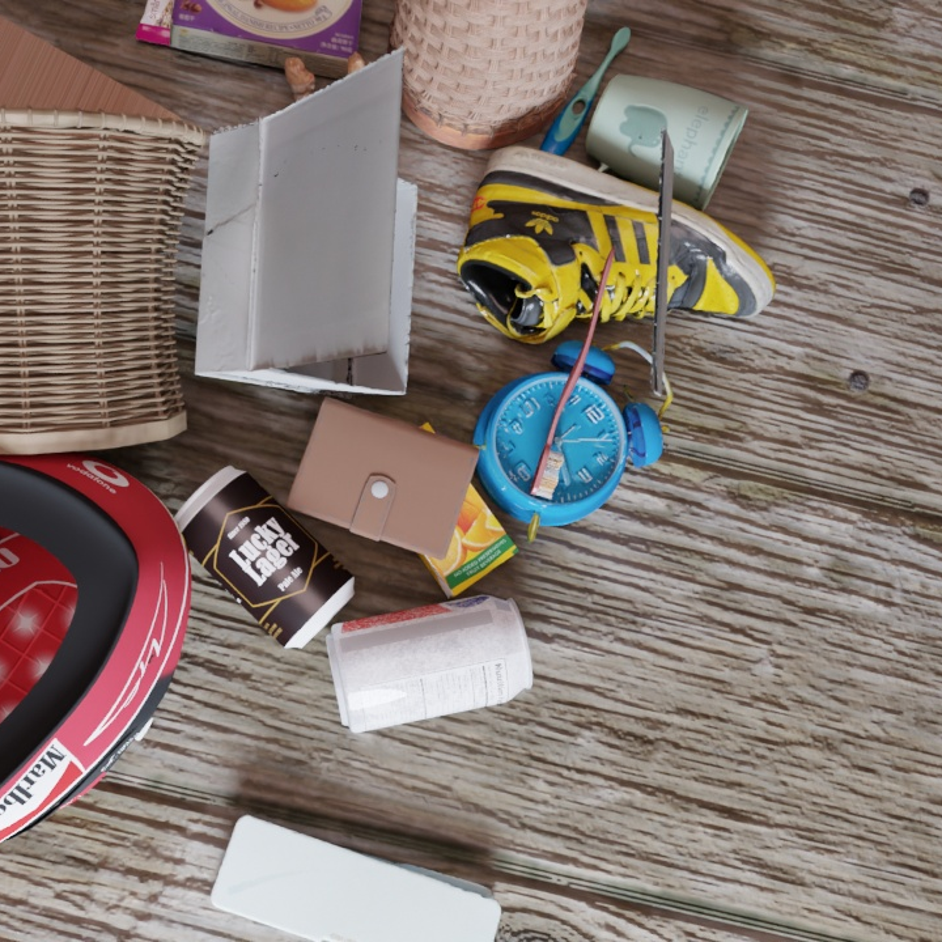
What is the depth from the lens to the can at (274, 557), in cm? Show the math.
Edge pixels: (196, 489), (330, 621)
Actual span parallel to the image plane ≈ 13.5 cm
Span in pixels = sqrt((330 - 196)^2 + (621 - 489)^2) = 188 px
Focal length ≈ 1200 px
Depth = focal length * actual span / span in pixels = 1200 * 13.5 / 188 = 86.2 cm
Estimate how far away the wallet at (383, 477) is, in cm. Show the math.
Edge pixels: (304, 451), (462, 505)
Actual span parallel to the image plane ≈ 12.0 cm
Span in pixels = sqrt((462 - 304)^2 + (505 - 451)^2) = 167 px
Depth = focal length * actual span / span in pixels = 1200 * 12.0 / 167 = 86.2 cm
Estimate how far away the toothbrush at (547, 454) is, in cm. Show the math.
Edge pixels: (609, 250), (542, 498)
Actual span parallel to the image plane ≈ 18.2 cm
Span in pixels = sqrt((609 - 542)^2 + (498 - 250)^2) = 257 px
Depth = focal length * actual span / span in pixels = 1200 * 18.2 / 257 = 85.0 cm
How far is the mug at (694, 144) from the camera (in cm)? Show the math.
Edge pixels: (595, 105), (727, 160)
Actual span parallel to the image plane ≈ 11.0 cm
Span in pixels = sqrt((727 - 595)^2 + (160 - 105)^2) = 143 px
Depth = focal length * actual span / span in pixels = 1200 * 11.0 / 143 = 92.3 cm
